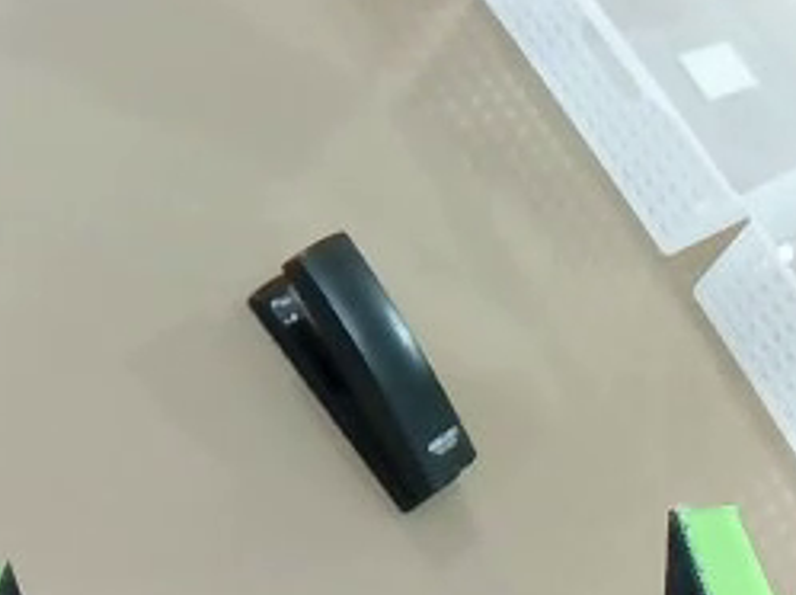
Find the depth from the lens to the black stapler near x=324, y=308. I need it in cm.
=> 47.0
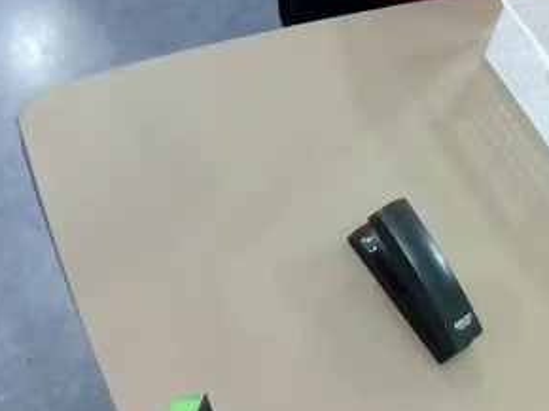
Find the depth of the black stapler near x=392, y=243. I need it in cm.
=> 47.0
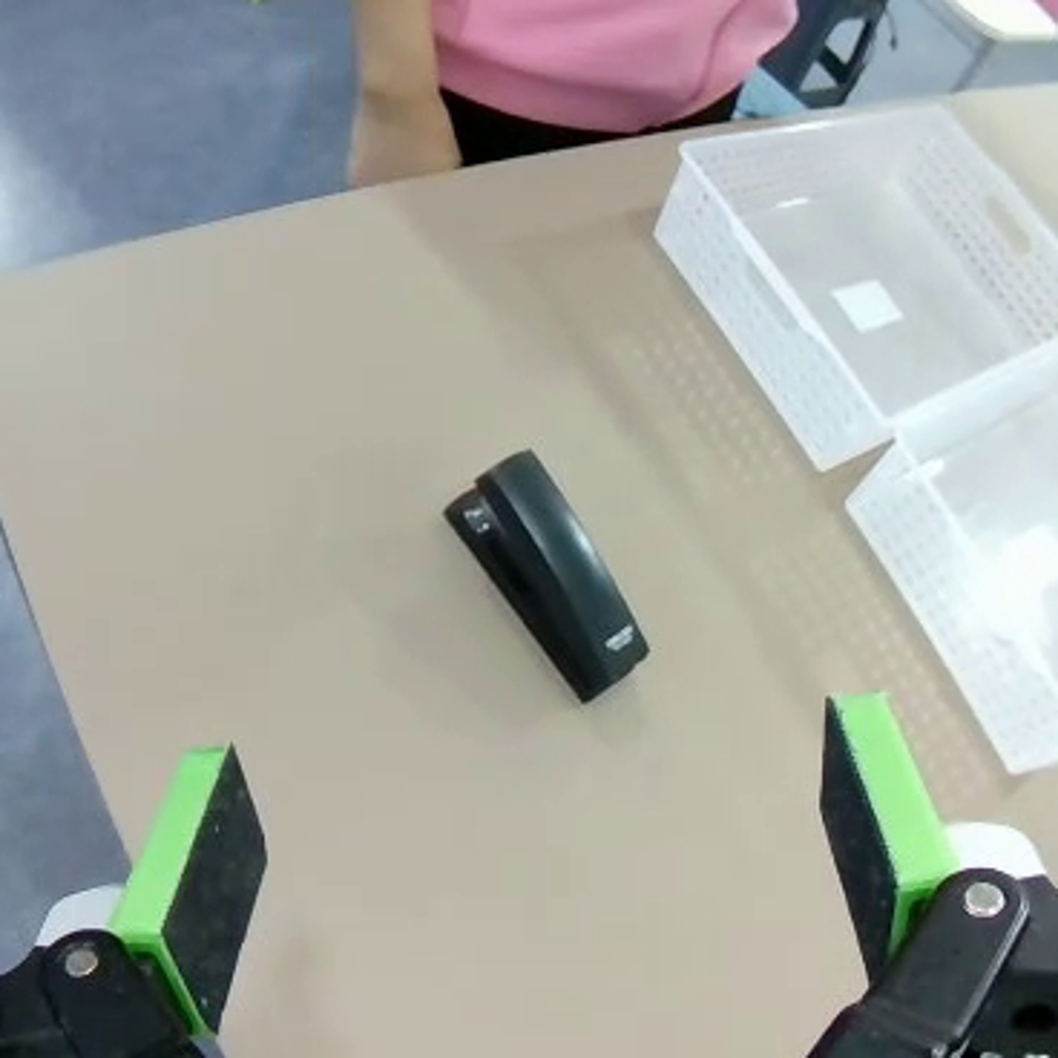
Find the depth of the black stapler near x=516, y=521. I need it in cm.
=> 47.0
